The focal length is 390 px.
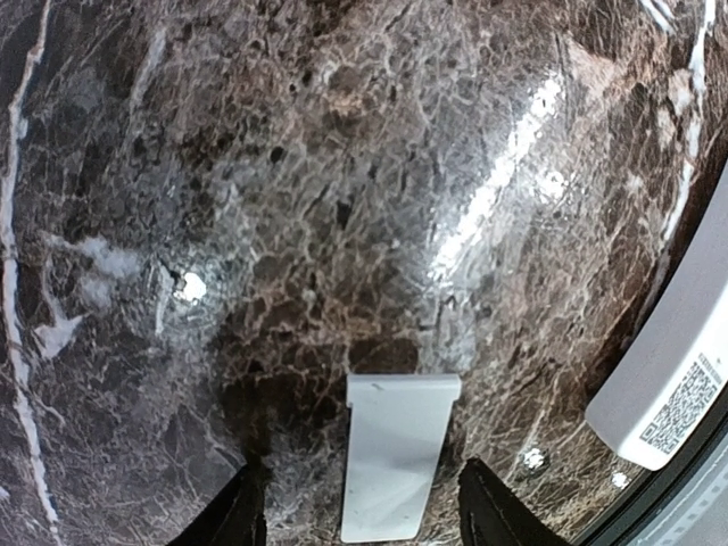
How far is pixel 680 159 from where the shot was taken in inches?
3.09

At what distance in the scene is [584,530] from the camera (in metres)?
0.123

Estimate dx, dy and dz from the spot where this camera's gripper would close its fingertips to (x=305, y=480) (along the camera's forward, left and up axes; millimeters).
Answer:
(3, 16, -2)

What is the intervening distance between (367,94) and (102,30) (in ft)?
0.193

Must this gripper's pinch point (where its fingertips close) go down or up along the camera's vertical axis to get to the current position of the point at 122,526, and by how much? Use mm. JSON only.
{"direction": "down", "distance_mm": 33}

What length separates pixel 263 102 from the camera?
68 mm

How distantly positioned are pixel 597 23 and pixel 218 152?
0.091m

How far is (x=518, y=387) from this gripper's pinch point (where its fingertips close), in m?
0.047

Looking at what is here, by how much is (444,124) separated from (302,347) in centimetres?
5.5

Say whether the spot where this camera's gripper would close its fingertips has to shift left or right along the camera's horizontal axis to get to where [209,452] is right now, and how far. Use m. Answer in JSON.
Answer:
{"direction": "left", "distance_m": 0.040}

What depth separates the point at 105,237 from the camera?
7.2cm

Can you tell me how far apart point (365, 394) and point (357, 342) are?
0.013 meters

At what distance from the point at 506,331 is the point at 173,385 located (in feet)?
0.263

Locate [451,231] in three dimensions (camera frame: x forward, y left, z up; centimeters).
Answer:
(7.9, -2.0, 0.9)

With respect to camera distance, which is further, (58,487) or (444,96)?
(58,487)

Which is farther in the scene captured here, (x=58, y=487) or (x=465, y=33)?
(x=58, y=487)

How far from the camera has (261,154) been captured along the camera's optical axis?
7.1 centimetres

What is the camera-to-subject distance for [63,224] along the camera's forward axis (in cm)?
7.0

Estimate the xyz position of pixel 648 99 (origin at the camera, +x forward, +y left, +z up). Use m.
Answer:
(0.073, -0.075, 0.045)

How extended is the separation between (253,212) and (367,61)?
0.037 meters

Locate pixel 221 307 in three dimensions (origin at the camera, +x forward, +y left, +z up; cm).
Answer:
(7.9, 2.8, -0.7)

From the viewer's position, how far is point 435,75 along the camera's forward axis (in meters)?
0.069

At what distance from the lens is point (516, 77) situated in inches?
2.76

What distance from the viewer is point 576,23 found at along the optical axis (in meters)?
0.067
